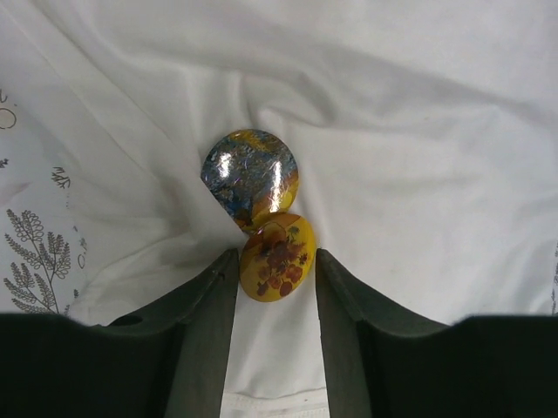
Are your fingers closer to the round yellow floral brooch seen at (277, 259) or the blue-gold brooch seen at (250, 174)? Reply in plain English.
Closest is the round yellow floral brooch.
